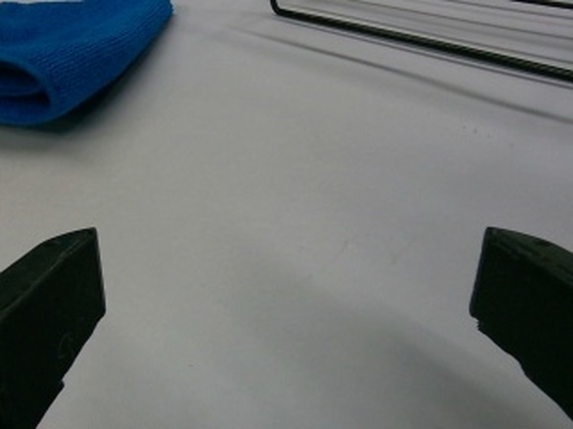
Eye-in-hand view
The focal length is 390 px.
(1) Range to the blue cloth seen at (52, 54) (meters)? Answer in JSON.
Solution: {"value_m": 0.197}
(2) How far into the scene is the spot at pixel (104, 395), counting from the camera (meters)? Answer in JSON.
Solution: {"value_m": 0.131}
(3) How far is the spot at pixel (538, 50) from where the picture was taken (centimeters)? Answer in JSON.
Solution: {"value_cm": 20.4}
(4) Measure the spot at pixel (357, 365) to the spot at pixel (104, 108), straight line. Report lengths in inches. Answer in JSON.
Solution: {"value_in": 8.3}
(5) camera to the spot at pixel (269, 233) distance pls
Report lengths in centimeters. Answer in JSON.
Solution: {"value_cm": 16.2}
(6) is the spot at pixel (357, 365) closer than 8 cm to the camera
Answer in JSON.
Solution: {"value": false}
